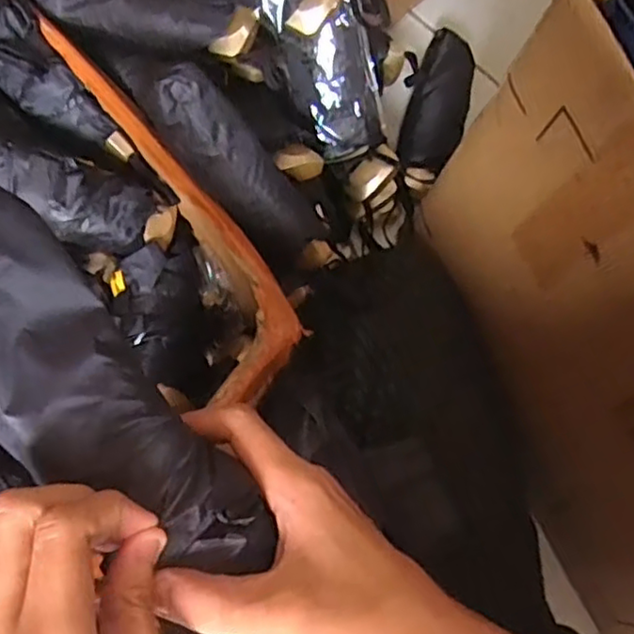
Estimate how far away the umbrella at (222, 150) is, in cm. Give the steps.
Edge pixels: (139, 57), (312, 269)
Physical size ≈ 18.9 cm
Apparent size = √((312 - 139)² + (269 - 57)²) = 274 px
Focal length ≈ 670 px
Distance = focal length · physical size / apparent size = 670 · 18.9 / 274 = 46.2 cm
